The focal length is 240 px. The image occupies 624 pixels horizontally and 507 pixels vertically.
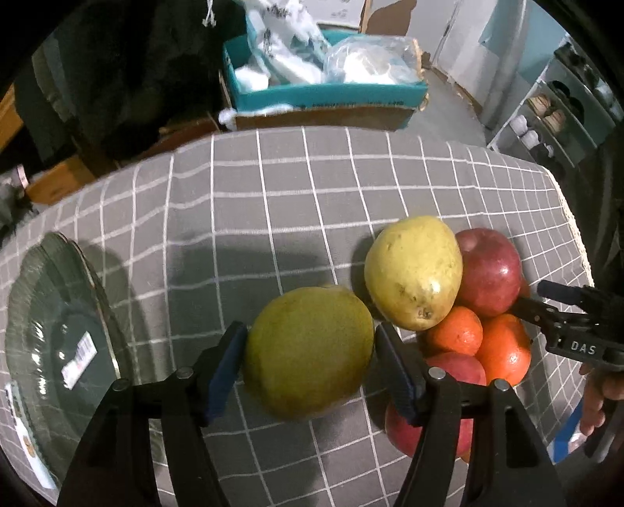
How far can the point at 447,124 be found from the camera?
2.899ft

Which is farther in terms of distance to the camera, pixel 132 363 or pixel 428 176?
pixel 428 176

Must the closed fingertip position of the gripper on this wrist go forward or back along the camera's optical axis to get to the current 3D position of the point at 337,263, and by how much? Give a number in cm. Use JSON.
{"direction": "forward", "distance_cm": 4.5}

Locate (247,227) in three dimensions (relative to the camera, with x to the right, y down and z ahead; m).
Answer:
(-0.045, -0.025, 0.165)

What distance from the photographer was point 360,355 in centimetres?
9.6

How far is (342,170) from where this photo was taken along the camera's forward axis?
0.650 ft

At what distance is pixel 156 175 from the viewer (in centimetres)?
16.7

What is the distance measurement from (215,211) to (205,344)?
9.3cm

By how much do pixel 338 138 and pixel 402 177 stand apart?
71 millimetres

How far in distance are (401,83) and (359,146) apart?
0.285 metres

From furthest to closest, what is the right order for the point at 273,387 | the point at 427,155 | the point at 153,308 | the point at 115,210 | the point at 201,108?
the point at 201,108 > the point at 427,155 > the point at 115,210 > the point at 153,308 > the point at 273,387

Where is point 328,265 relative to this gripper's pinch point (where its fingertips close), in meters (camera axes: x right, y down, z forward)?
(0.014, -0.033, 0.043)

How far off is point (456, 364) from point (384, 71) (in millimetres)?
471

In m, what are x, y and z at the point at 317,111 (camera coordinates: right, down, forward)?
(0.012, -0.239, 0.324)

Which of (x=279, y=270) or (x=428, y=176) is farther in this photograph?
(x=428, y=176)

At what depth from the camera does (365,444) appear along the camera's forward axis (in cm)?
13.2

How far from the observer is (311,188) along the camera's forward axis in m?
0.190

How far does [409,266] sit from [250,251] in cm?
10.2

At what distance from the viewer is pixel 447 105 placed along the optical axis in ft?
3.176

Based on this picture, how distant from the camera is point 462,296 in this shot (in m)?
0.150

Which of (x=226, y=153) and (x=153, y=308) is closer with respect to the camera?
(x=153, y=308)

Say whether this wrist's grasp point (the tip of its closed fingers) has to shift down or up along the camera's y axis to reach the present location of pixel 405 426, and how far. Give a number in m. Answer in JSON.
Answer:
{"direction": "down", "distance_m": 0.049}

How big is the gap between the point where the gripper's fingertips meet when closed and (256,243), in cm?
7.0

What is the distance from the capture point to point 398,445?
0.096 meters

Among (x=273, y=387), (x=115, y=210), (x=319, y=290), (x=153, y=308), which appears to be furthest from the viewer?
(x=115, y=210)

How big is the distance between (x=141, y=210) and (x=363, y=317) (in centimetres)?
18.8

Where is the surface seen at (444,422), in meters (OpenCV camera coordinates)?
(0.037, 0.044, 0.047)
